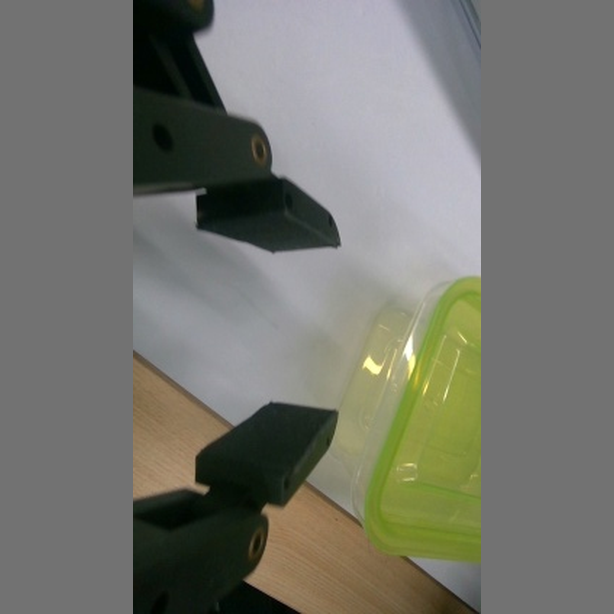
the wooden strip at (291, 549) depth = 6.7 inches
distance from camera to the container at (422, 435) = 7.5 inches
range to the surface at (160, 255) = 4.8 inches
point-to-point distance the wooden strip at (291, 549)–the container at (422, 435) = 3.8 inches
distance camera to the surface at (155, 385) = 4.9 inches
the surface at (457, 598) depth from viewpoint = 9.1 inches
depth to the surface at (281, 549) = 6.6 inches
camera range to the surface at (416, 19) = 6.5 inches
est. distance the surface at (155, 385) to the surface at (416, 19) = 8.8 inches
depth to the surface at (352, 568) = 7.4 inches
